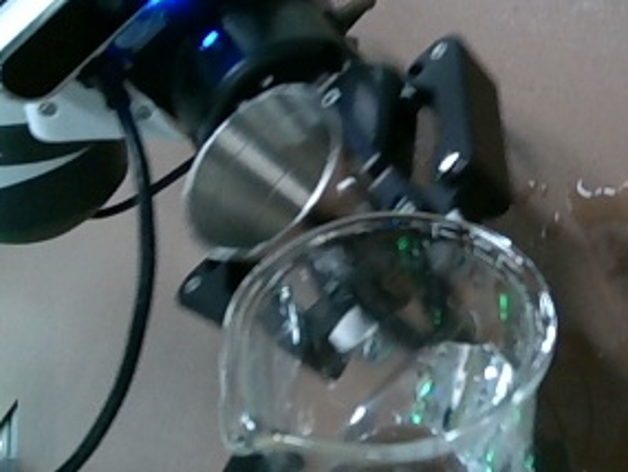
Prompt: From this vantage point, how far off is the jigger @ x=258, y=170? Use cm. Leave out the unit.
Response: 24.1

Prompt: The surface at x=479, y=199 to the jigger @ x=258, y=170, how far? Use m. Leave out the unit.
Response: 0.062

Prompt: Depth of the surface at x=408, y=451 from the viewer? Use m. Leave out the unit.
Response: 0.129

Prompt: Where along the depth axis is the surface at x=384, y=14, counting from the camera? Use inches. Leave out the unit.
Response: 22.0

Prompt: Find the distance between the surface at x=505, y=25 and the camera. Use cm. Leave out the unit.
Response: 44.0

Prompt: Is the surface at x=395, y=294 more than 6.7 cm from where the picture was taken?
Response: Yes

